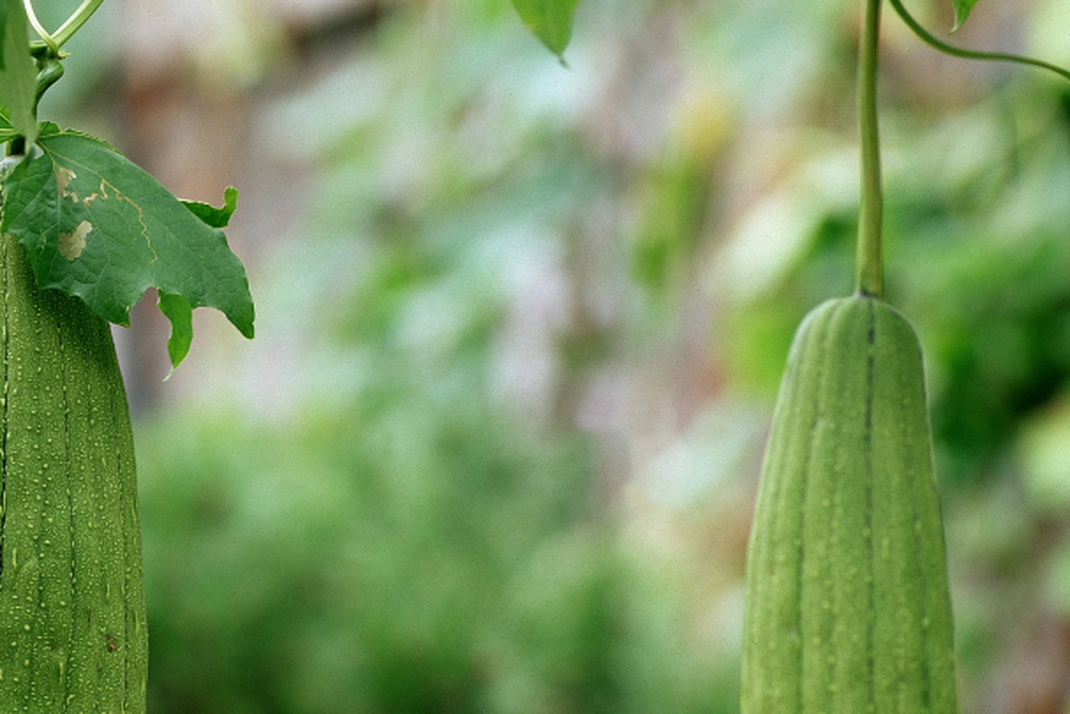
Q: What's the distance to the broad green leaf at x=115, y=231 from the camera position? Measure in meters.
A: 0.728 m.
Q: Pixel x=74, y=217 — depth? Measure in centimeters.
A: 72.4 cm.
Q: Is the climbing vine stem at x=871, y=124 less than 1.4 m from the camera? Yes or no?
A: Yes.
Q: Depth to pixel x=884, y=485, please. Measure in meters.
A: 0.794 m.
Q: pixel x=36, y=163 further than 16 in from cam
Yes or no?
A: Yes.
